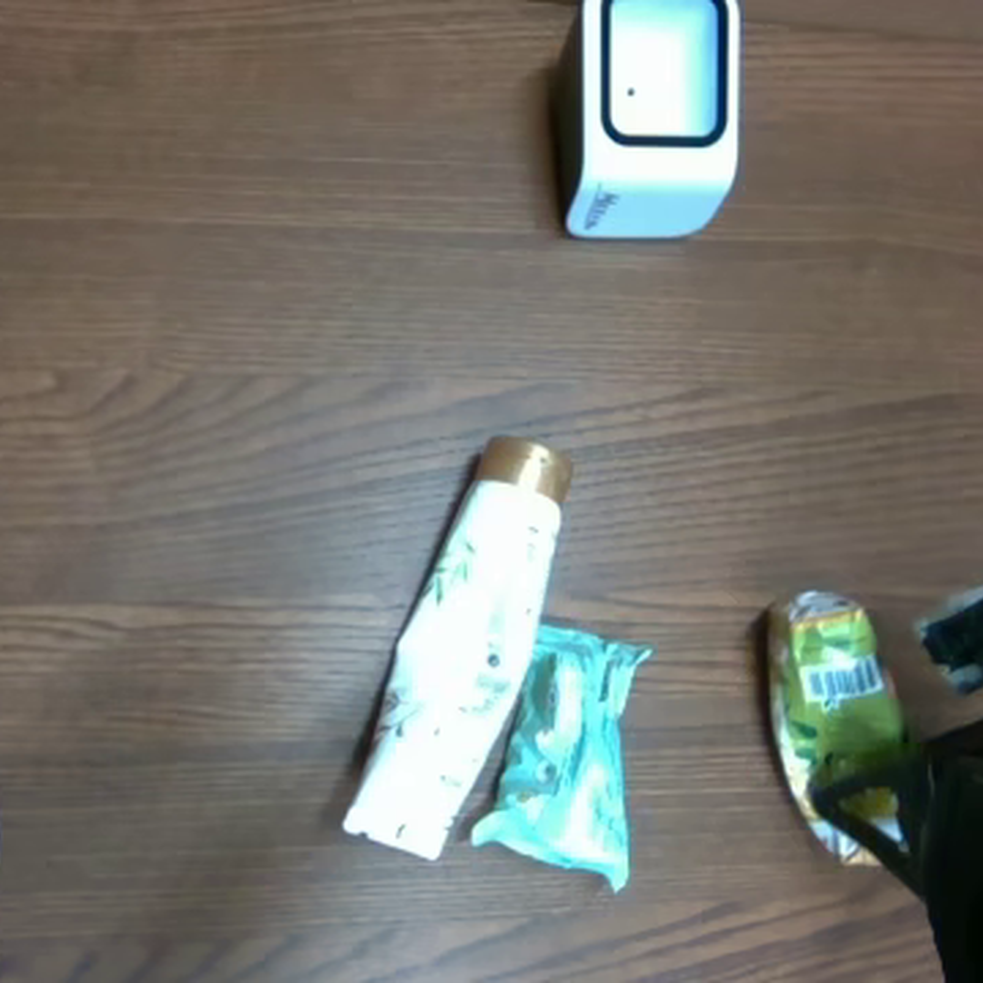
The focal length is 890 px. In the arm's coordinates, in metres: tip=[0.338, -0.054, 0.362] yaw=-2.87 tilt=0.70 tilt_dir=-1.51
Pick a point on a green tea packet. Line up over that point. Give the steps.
Green tea packet: pixel (558, 820)
Where the gripper would land: (313, 719)
Error right in the image ≈ 0.117 m
Error up in the image ≈ -0.046 m
Image right, in the arm's axes = (cos(yaw), sin(yaw)) = (cos(-2.87), sin(-2.87)) = (-0.963, -0.268)
Image up, in the arm's axes = (-sin(yaw), cos(yaw)) = (0.268, -0.963)
Move = error right × image right + error up × image up = 0.117 × (-0.963, -0.268) + (-0.046) × (0.268, -0.963) = (-0.125, 0.013) m
Goal = tip + move = (0.338, -0.054) + (-0.125, 0.013) = (0.213, -0.041) m
Length of the move = √((-0.125)² + 0.013²) = 0.126 m
Lined up to begin with (within 0.02 m)? 0.126 ≥ 0.02, so no
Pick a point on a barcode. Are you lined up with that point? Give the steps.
Barcode: pixel (850, 681)
Where the gripper would land: (313, 719)
Error right in the image ≈ 0.261 m
Error up in the image ≈ 0.022 m
Image right, in the arm's axes = (cos(yaw), sin(yaw)) = (cos(-2.87), sin(-2.87)) = (-0.963, -0.268)
Image up, in the arm's axes = (-sin(yaw), cos(yaw)) = (0.268, -0.963)
Move = error right × image right + error up × image up = 0.261 × (-0.963, -0.268) + 0.022 × (0.268, -0.963) = (-0.245, -0.091) m
Goal = tip + move = (0.338, -0.054) + (-0.245, -0.091) = (0.093, -0.145) m
Length of the move = √((-0.245)² + (-0.091)²) = 0.261 m
Lined up (within 0.02 m)? 0.261 ≥ 0.02, so no
